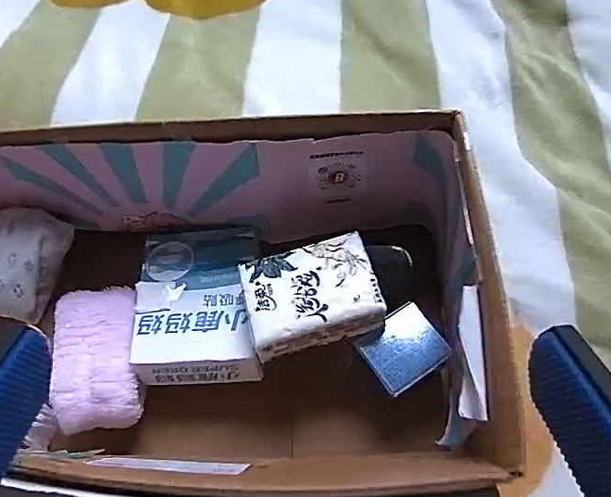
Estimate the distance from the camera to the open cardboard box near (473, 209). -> 231mm
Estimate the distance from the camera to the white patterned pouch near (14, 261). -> 298mm
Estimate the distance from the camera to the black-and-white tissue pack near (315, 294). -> 260mm
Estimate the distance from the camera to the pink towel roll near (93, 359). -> 277mm
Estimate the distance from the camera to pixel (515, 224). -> 326mm
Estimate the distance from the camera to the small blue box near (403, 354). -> 263mm
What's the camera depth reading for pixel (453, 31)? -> 411mm
